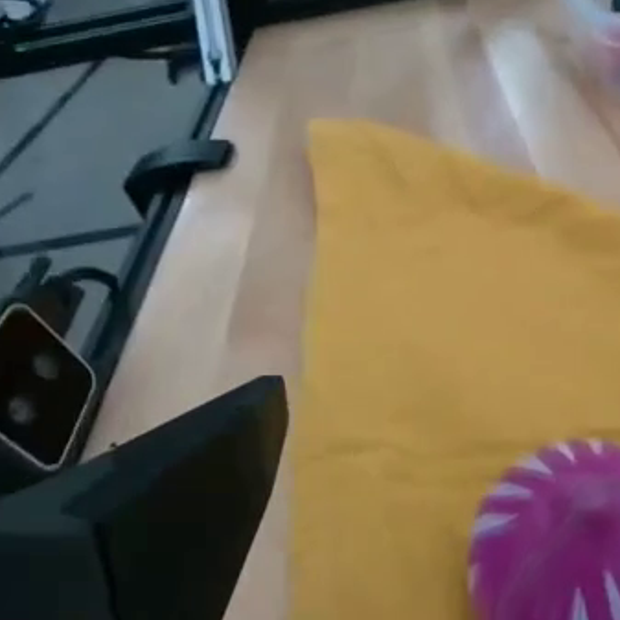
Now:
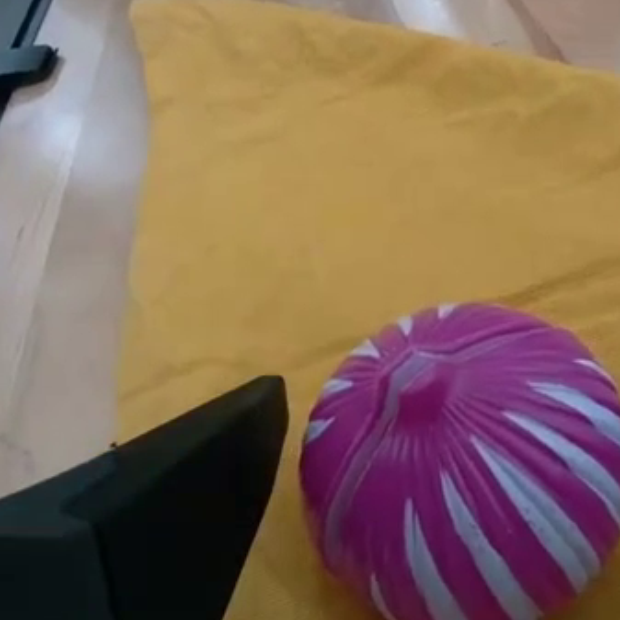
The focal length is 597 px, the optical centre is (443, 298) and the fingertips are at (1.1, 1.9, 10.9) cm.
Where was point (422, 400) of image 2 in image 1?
[596, 517]
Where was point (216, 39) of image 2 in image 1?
[380, 163]
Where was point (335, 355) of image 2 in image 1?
[491, 457]
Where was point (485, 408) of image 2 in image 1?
out of view
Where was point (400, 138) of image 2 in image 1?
[537, 276]
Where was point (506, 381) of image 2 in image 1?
out of view
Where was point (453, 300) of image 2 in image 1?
[586, 425]
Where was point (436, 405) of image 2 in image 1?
[607, 523]
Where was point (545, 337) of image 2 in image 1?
out of view
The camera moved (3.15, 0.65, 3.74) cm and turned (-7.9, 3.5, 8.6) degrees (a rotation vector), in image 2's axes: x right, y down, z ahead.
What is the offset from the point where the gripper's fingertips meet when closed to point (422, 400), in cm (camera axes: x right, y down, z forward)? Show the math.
In image 1: (596, 517)
Lens distortion: small
With the camera's turn undone = (596, 517) rotated by (7.9, -3.5, -8.6) degrees = (576, 404)
Disparity in x = 576 - 422 = 154 px
Pixels from centre = 576 - 443 = 133 px
Depth = (focal length * move right - pixels from centre * move ahead) / disparity = (597 * 3.15 - 133 * 3.74) / 154 = (1880.55 - 497.42) / 154 = 1383.13 / 154 = 9.0 cm
Right of the camera = (x - centre x) * depth / focal length = (422 - 443) * 9.0 / 597 = -0.3 cm
Down from the camera = (y - centre y) * depth / focal length = (400 - 298) * 9.0 / 597 = 1.5 cm
Offset = (right, down, depth) - fingertips = (-0.3, 1.5, 9.0) - (1.1, 1.9, 10.9) = (-1.4, -0.4, -1.9) cm
Between the fingers? yes
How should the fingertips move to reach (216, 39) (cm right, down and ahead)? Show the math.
In image 1: (380, 163)
Lens distortion: small
With the camera's turn undone = (380, 163) rotated by (7.9, -3.5, -8.6) degrees = (313, 86)
Disparity in x = 313 - 216 = 97 px
Pixels from centre = 313 - 443 = -130 px
Depth = (focal length * move right - pixels from centre * move ahead) / disparity = (597 * 3.15 - (-130) * 3.74) / 97 = (1880.55 - (-486.2)) / 97 = 2366.75 / 97 = 24.4 cm
Right of the camera ≈ -9.4 cm
Down from the camera ≈ -10.7 cm
Offset = (right, down, depth) - fingertips = (-9.4, -10.7, 24.4) - (1.1, 1.9, 10.9) = (-10.5, -12.6, 13.5) cm
Between the fingers? no
